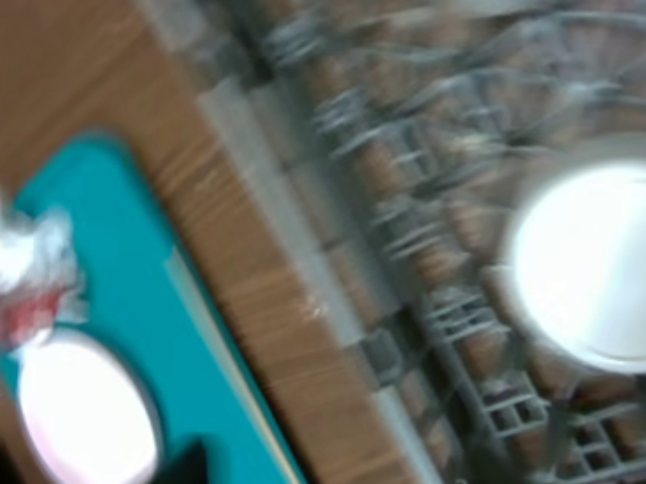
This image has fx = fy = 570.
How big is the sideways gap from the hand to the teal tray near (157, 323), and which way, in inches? left 6.4 inches
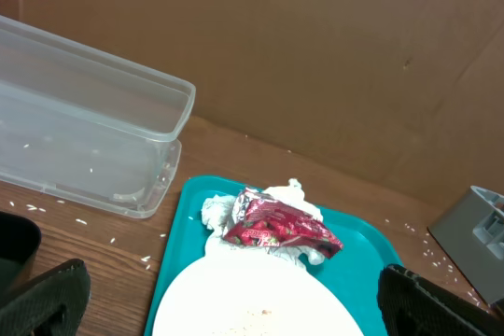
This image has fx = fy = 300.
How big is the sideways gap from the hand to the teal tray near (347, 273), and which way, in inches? right 5.3 inches
